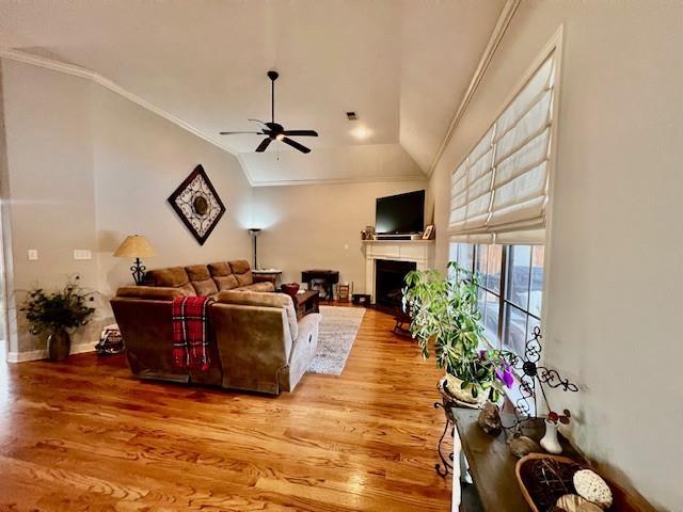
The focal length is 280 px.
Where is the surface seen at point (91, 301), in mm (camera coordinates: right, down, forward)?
(-3174, 575, 3492)

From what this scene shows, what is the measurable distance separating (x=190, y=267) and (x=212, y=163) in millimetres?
2203

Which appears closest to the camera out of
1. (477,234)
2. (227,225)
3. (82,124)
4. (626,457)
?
(626,457)

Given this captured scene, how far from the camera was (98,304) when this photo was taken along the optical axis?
3.55 meters

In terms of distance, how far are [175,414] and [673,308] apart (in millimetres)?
2838

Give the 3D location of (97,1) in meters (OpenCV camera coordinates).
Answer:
(-1.99, -2.08, 2.25)

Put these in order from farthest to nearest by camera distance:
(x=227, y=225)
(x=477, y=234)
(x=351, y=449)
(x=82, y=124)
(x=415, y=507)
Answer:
(x=227, y=225) > (x=82, y=124) > (x=477, y=234) > (x=351, y=449) > (x=415, y=507)

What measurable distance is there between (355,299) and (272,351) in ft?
13.7

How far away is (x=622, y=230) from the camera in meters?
0.77

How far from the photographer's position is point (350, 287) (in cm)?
662

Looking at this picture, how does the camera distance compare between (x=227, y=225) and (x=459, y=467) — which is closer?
(x=459, y=467)

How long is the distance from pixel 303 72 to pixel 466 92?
5.89 feet

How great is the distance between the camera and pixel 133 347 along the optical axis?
8.49 ft

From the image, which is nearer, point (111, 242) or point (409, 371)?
point (409, 371)

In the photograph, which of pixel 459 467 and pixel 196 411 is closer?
pixel 459 467

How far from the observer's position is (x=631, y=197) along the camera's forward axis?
2.44ft

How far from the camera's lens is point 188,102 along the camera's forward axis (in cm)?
397

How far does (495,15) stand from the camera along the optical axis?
1672 mm

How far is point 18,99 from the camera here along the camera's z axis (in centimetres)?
301

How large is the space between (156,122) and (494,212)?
4944 mm

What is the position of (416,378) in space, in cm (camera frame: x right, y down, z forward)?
(77, 125, 283)

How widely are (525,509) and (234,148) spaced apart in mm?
6712

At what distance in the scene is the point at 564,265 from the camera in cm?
103
